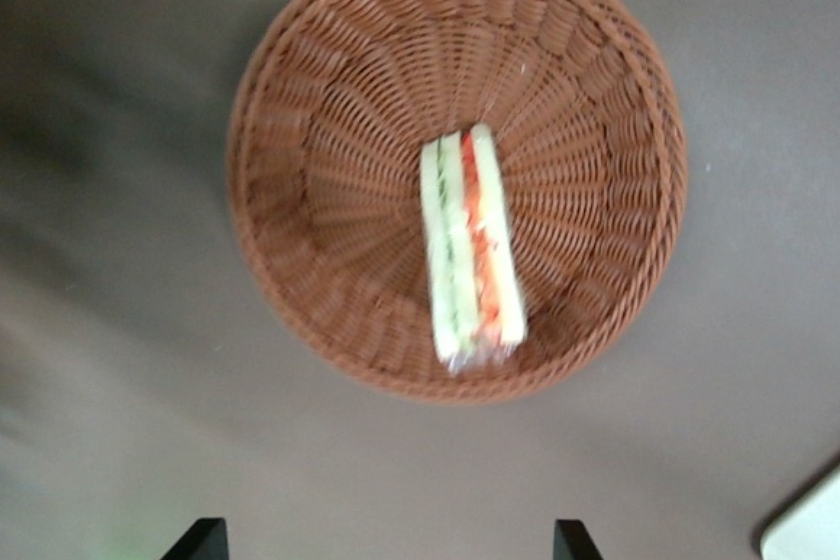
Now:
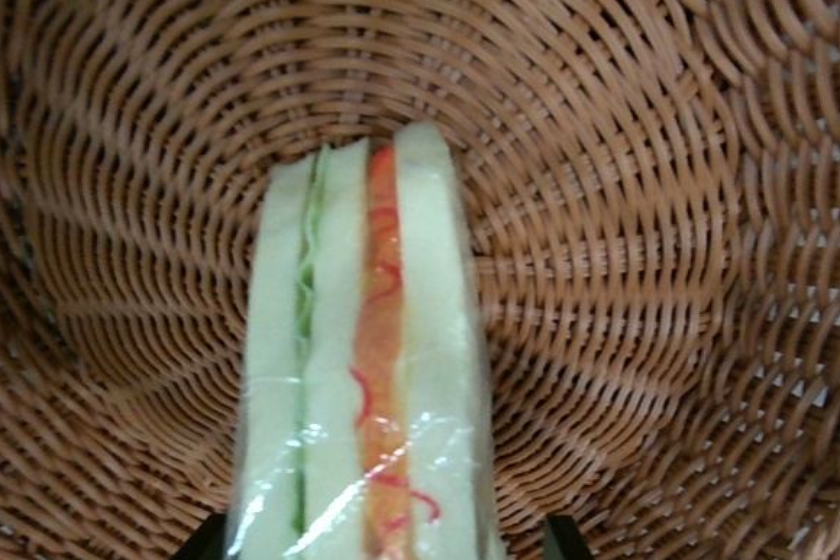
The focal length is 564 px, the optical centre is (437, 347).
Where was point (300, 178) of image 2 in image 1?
[434, 148]
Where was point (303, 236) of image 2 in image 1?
[438, 167]
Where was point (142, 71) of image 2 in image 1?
[365, 112]
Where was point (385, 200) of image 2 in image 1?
[469, 153]
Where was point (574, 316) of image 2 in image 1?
[543, 199]
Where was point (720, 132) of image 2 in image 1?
[594, 120]
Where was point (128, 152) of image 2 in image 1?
[356, 145]
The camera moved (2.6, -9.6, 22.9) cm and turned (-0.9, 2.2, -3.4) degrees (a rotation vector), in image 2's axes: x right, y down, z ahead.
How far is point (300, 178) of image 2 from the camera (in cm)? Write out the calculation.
In image 1: (434, 148)
Lens distortion: small
Corrected for the turn = (434, 148) rotated by (0.9, -2.2, 3.4) degrees = (424, 137)
Disparity in x = 424 - 300 = 124 px
Pixels from centre = 424 - 437 = -13 px
Depth = (focal length * move right - pixels from centre * move ahead) / disparity = (564 * 2.6 - (-13) * 22.9) / 124 = (1466.4 - (-297.7)) / 124 = 1764.1 / 124 = 14.2 cm
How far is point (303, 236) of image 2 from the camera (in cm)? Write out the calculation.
In image 1: (438, 167)
Lens distortion: small
Corrected for the turn = (438, 167) rotated by (0.9, -2.2, 3.4) degrees = (427, 157)
Disparity in x = 427 - 303 = 124 px
Pixels from centre = 427 - 437 = -10 px
Depth = (focal length * move right - pixels from centre * move ahead) / disparity = (564 * 2.6 - (-10) * 22.9) / 124 = (1466.4 - (-229)) / 124 = 1695.4 / 124 = 13.7 cm
